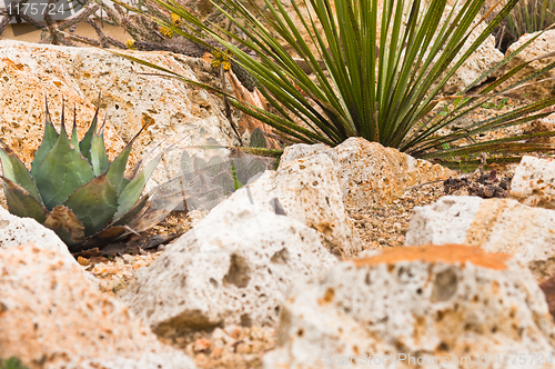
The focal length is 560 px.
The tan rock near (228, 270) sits 740 mm from the camera.
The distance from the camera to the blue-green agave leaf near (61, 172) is 1058 mm.
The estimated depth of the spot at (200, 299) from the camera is 706 mm.
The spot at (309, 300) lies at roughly 630 mm from the camera.
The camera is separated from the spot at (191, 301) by 702 mm.
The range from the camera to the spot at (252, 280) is 742 mm.
